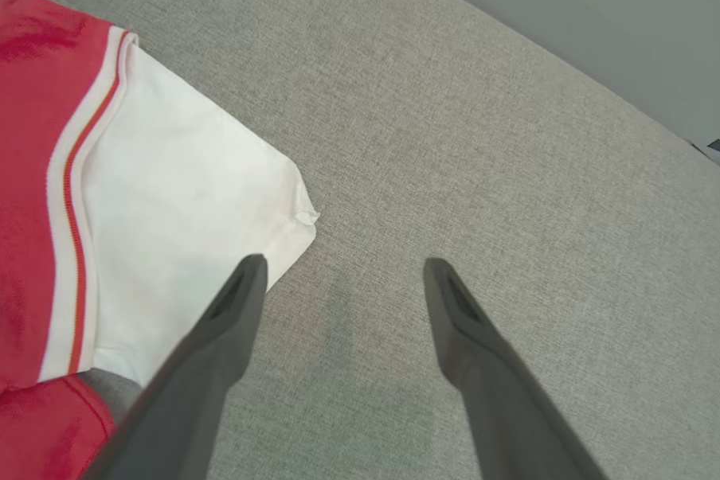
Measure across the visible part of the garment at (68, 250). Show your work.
Real size ≈ 19.6 cm
Opposite edges: (68, 9), (68, 449)
Size in the image = 449 - 9 = 440 px
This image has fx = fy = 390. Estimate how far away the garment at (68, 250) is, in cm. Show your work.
Distance = focal length · real size / size in the image = 390 · 19.6 / 440 = 17.4 cm
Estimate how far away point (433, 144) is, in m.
0.219
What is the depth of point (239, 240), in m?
0.186
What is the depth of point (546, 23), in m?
0.438
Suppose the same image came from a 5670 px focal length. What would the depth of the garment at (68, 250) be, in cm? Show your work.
Distance = focal length · real size / size in the image = 5670 · 19.6 / 440 = 252.6 cm
